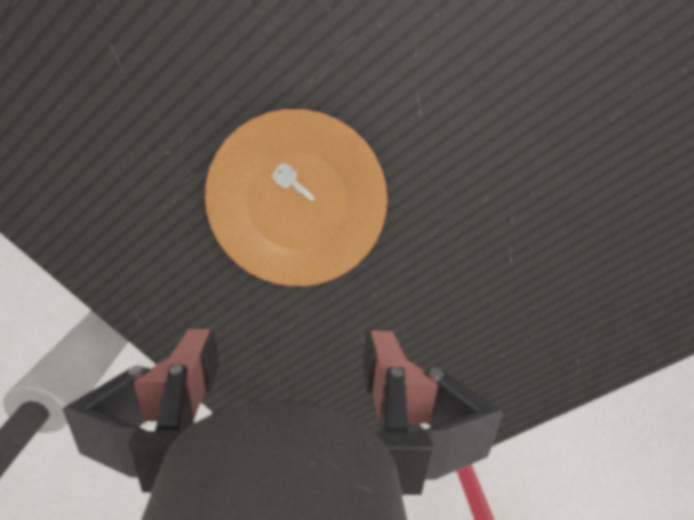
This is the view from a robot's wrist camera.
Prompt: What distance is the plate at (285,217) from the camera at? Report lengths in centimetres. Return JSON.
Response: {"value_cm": 40.8}

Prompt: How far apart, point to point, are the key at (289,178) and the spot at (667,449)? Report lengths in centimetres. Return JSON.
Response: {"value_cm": 255.1}

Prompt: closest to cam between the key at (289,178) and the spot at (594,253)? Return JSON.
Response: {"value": "key at (289,178)"}

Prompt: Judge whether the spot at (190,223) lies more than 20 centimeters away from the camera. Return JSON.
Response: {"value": true}

